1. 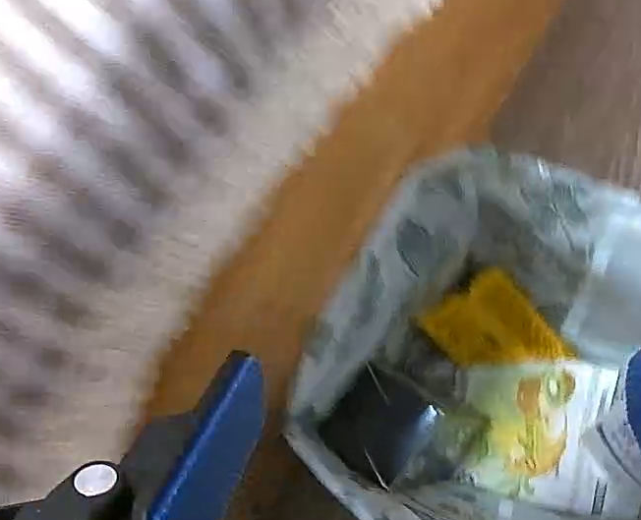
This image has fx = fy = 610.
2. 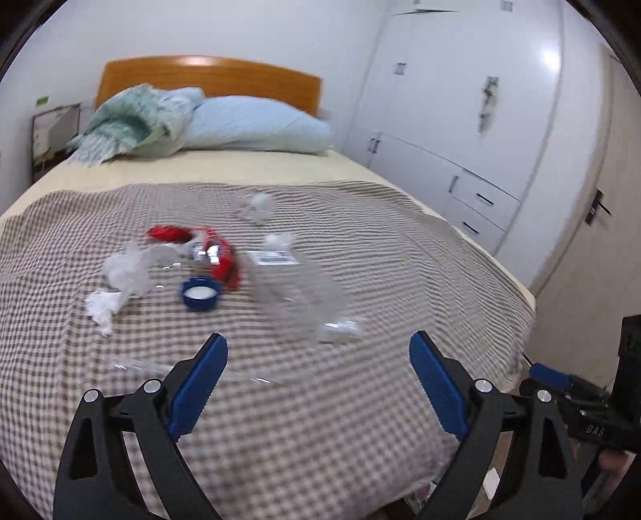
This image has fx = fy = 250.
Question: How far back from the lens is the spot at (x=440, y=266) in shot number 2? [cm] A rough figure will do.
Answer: 57 centimetres.

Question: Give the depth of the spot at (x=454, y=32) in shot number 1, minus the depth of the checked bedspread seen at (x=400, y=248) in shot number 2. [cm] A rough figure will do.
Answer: -31 centimetres.

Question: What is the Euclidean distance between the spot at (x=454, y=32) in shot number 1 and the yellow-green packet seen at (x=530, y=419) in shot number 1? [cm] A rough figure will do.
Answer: 31 centimetres.

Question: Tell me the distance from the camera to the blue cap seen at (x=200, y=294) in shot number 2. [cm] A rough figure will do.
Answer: 28 centimetres.

